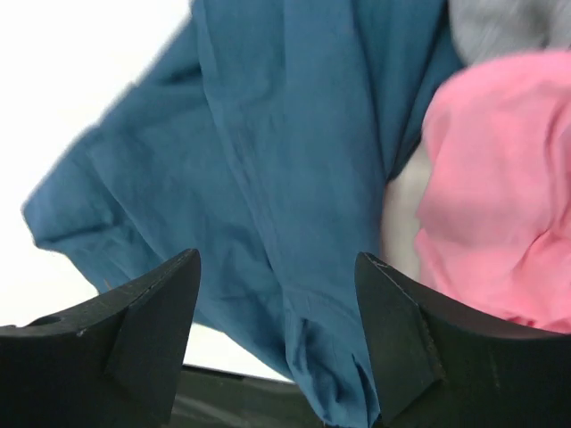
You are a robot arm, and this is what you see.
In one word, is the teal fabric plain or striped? Plain
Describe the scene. A dark teal piece of fabric lies across a white surface between two black gripper fingers. Crumpled pinkish-red fabric sits on the right, with some grey fabric above it. A dark strip runs below the white surface.
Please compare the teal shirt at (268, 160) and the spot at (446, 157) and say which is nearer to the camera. spot at (446, 157)
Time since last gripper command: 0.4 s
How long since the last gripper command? 0.4 s
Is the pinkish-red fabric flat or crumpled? The pinkish-red fabric is crumpled.
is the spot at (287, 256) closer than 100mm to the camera No
